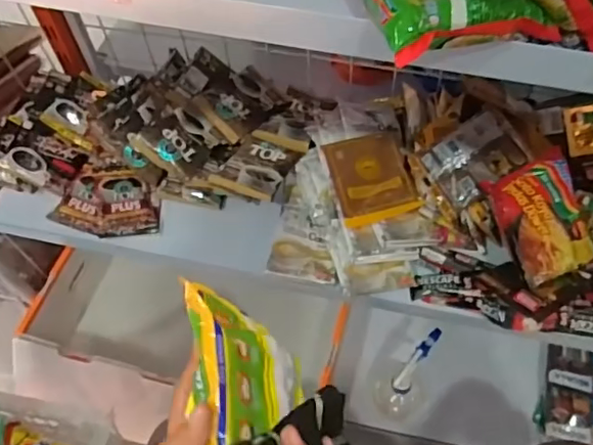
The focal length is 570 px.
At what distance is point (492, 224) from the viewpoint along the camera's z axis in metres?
0.649

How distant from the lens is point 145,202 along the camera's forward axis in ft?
2.500

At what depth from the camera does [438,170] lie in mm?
650

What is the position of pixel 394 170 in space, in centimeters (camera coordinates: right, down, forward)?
(11.9, -6.4, 68.4)

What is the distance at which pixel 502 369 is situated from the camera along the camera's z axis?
0.995 meters

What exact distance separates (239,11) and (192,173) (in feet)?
1.171

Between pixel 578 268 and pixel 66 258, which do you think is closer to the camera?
pixel 578 268

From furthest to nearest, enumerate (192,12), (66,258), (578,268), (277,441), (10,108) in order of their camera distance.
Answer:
1. (66,258)
2. (10,108)
3. (578,268)
4. (192,12)
5. (277,441)

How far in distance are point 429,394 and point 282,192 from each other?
43.8 cm

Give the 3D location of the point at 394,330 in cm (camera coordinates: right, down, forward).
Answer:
(18.5, 20.4, 107.2)

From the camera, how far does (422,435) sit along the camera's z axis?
3.067 feet

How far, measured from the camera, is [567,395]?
36.87 inches

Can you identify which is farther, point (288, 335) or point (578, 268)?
point (288, 335)

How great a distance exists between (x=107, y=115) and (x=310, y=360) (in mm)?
566

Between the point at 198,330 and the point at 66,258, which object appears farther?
the point at 66,258

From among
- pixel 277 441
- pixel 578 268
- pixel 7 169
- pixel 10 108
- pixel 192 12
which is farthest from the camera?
pixel 10 108

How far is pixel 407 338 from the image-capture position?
106.3 centimetres

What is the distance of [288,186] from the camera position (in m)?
0.766

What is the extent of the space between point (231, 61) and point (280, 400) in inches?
23.80

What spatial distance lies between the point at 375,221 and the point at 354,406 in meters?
0.467

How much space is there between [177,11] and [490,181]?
39.0cm

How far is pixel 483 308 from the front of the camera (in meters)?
0.653

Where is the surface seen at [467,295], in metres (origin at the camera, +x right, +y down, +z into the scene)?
(0.202, 0.085, 0.660)
